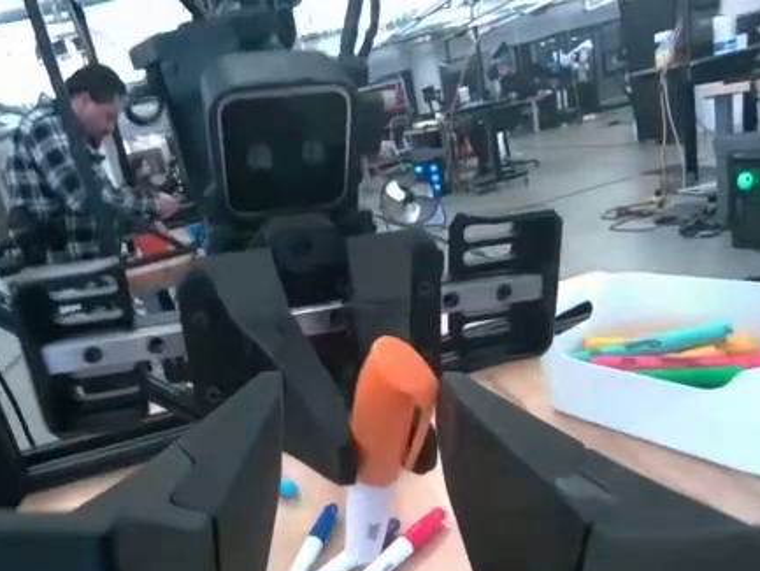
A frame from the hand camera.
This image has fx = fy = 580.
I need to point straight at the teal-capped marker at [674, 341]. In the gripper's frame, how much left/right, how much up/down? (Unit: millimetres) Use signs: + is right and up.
[+287, -123]

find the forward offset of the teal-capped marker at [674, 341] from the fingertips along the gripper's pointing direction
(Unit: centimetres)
32.0

